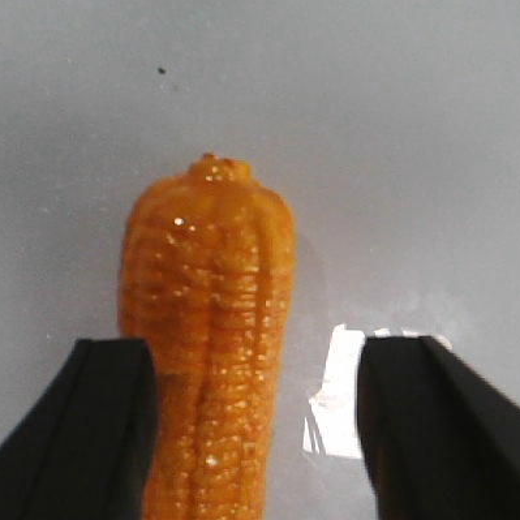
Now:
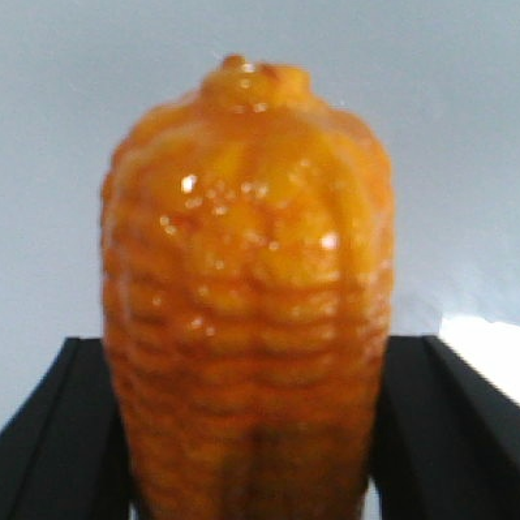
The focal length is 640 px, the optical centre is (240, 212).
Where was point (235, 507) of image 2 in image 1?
moved
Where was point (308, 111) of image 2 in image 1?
moved
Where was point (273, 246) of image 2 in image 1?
moved
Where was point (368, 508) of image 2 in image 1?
hidden
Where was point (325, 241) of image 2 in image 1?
moved
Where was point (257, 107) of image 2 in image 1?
moved
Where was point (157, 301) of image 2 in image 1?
moved
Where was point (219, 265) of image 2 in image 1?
moved
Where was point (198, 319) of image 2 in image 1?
moved
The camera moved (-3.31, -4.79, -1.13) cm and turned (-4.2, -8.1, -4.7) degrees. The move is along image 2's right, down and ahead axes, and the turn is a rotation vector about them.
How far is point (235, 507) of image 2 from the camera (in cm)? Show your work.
Same point in image 1: it moved, so can't triangulate
Depth ~ 8.4 cm
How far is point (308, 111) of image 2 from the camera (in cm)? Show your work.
Same point in image 1: it moved, so can't triangulate
Depth ~ 9.1 cm
